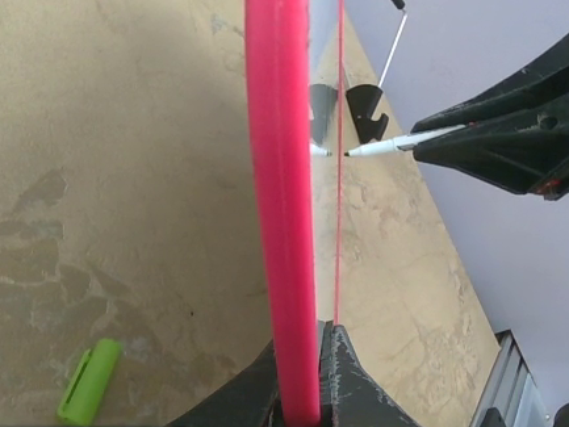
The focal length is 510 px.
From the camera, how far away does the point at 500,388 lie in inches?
24.32

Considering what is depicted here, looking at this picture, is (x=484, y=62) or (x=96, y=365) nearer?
(x=96, y=365)

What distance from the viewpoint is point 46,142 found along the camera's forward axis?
0.277 meters

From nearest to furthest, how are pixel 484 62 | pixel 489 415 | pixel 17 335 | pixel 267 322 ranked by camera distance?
pixel 17 335 → pixel 267 322 → pixel 489 415 → pixel 484 62

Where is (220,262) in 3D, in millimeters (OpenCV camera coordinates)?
(-41, 32, 336)

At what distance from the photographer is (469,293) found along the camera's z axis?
67.7 centimetres

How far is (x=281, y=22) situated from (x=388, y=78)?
28.42 inches

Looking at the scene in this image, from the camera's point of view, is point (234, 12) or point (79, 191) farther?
point (234, 12)

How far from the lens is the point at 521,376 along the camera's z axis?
689 mm

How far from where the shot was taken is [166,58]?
379 millimetres

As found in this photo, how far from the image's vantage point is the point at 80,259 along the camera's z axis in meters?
0.263

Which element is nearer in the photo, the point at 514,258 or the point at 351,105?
the point at 351,105

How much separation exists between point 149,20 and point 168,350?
0.236 metres

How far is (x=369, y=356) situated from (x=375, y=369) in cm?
1.2

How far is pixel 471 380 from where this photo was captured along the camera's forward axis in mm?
568

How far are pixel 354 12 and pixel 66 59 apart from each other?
0.542m

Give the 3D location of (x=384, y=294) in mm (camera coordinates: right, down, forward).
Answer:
(97, 79, 488)

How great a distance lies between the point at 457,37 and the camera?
688mm

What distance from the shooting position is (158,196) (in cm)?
31.8

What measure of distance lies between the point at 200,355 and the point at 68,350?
0.075 meters

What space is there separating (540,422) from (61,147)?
2.308 feet

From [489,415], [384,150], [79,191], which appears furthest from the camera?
[489,415]

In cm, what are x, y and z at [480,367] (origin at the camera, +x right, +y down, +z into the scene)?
(24.5, 19.2, 60.6)
